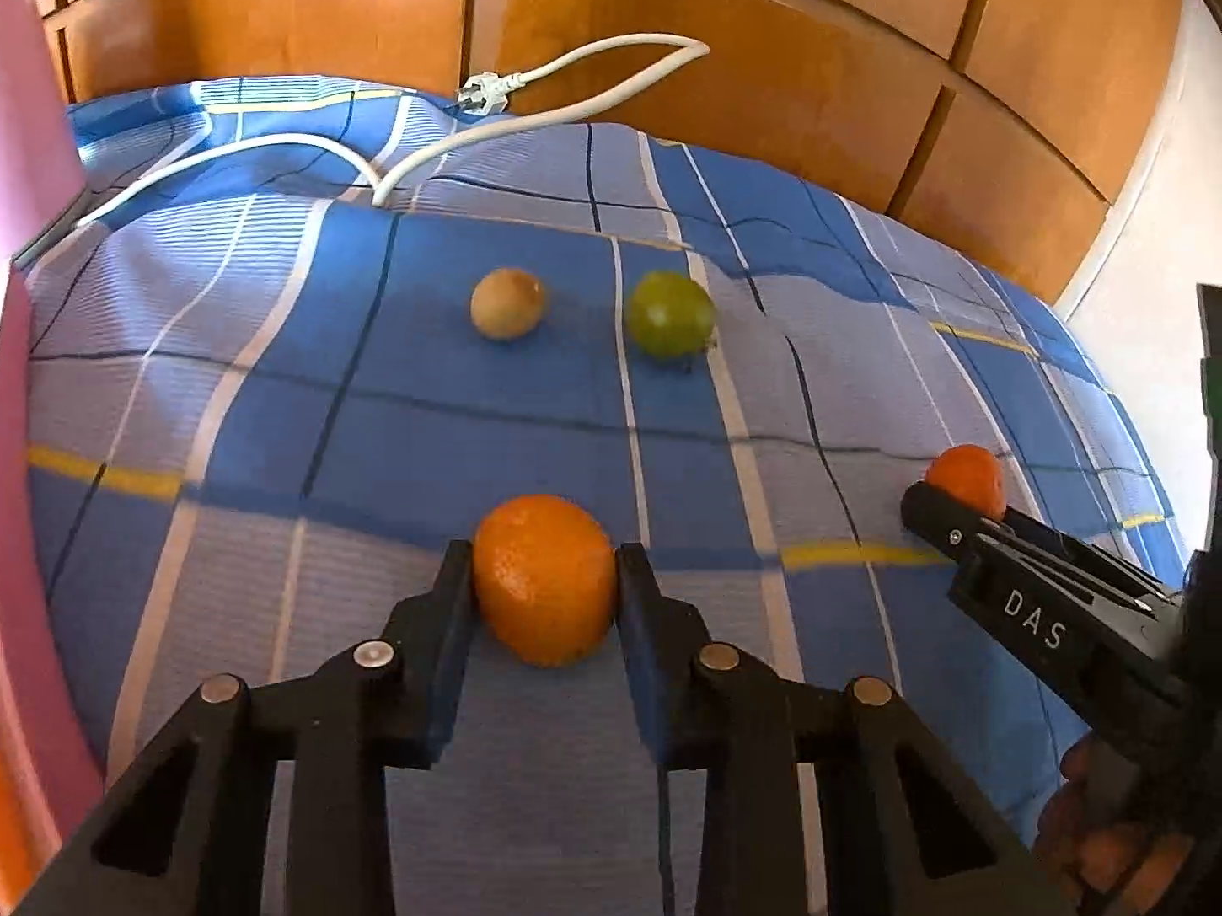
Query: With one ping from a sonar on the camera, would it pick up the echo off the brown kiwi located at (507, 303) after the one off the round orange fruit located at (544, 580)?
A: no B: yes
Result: B
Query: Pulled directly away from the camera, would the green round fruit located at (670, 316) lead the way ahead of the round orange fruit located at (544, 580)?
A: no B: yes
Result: B
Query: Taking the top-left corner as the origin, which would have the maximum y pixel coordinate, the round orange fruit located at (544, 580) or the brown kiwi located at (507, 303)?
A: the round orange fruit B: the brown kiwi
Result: A
